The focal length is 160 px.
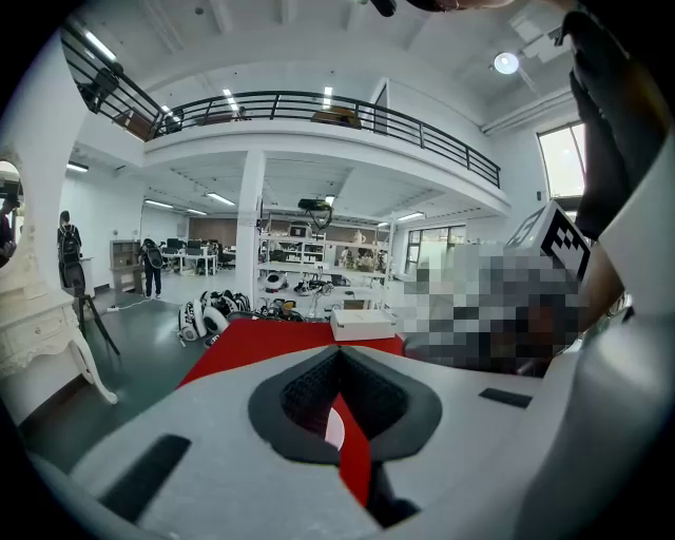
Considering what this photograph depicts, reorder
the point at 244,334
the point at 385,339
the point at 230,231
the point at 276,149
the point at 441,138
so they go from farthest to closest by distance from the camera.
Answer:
the point at 230,231
the point at 441,138
the point at 276,149
the point at 385,339
the point at 244,334

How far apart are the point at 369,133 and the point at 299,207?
1.518 metres

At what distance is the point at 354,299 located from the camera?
2.372 meters

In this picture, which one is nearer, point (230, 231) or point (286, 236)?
point (286, 236)

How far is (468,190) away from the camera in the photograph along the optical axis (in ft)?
7.863

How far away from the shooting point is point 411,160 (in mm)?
2132

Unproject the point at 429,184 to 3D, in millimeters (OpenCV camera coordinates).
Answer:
(1620, -1485, 2373)

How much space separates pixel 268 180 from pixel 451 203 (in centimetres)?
483.9

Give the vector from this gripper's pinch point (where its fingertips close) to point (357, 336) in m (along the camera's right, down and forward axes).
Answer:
(0.066, 0.205, 0.459)

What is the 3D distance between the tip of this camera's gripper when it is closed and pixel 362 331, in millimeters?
502

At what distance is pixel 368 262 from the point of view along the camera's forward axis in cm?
236.6

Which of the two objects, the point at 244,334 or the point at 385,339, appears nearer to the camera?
the point at 244,334

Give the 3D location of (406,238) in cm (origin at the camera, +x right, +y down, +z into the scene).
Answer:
(260.5, -111.9, 566.1)

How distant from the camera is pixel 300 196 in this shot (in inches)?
179.87

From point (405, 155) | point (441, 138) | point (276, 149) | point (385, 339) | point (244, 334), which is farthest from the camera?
point (441, 138)

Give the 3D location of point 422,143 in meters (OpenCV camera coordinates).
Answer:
(1.577, -2.316, 2.300)

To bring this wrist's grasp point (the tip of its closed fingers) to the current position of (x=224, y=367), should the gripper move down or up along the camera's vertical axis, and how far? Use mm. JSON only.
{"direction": "down", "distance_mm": 220}

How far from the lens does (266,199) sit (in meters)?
4.768

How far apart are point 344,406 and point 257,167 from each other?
8.343 feet

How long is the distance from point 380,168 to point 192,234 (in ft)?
24.094

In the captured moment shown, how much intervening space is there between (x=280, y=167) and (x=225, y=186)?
2.074m

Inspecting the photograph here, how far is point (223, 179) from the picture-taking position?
3.119 meters

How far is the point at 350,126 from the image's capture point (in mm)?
2126

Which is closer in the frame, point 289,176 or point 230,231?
point 289,176

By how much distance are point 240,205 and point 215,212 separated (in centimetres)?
512.1

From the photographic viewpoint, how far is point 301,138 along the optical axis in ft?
6.042

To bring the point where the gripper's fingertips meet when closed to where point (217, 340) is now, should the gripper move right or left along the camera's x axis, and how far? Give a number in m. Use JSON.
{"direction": "left", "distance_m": 0.420}
